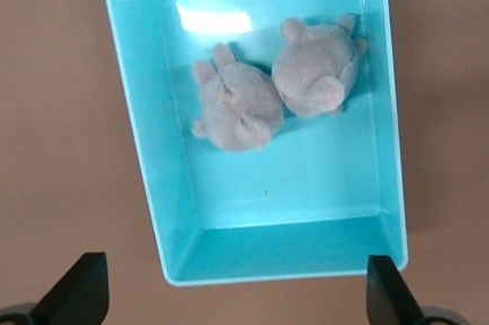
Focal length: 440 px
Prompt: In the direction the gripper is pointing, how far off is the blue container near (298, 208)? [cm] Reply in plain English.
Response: About 35.4 centimeters.

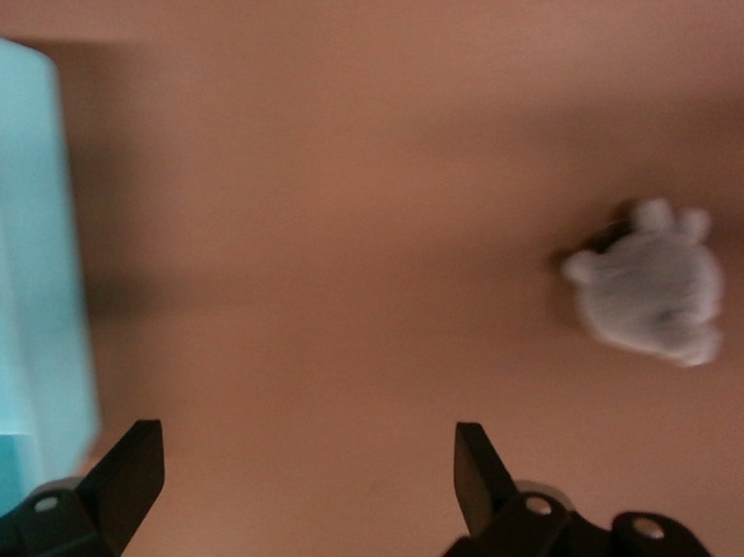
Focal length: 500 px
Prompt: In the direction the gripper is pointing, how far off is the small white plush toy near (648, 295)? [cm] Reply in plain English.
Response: About 18.4 centimeters.

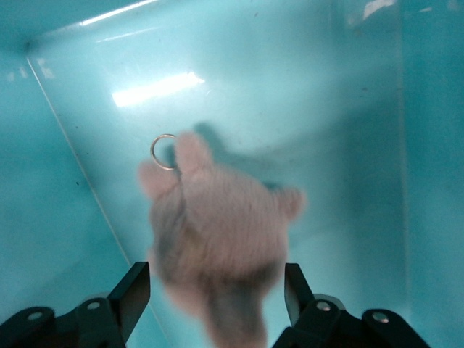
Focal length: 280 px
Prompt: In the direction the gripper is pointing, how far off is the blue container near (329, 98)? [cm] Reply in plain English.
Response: About 1.9 centimeters.

